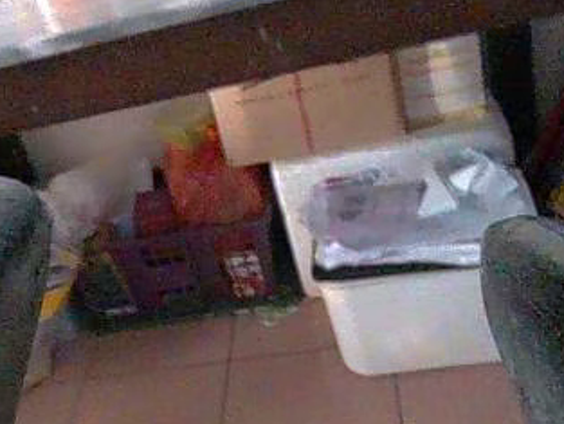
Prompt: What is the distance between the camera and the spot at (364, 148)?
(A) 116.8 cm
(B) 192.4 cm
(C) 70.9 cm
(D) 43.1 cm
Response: (A) 116.8 cm

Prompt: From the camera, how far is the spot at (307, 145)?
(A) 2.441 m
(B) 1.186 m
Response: (B) 1.186 m

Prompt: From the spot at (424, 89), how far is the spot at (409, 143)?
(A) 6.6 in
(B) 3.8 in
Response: (B) 3.8 in

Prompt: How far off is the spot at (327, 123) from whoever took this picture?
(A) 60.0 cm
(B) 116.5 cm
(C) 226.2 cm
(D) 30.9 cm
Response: (B) 116.5 cm

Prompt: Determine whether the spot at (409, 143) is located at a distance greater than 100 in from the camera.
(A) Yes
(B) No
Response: (B) No

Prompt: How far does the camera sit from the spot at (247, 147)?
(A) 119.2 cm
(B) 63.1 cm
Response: (A) 119.2 cm

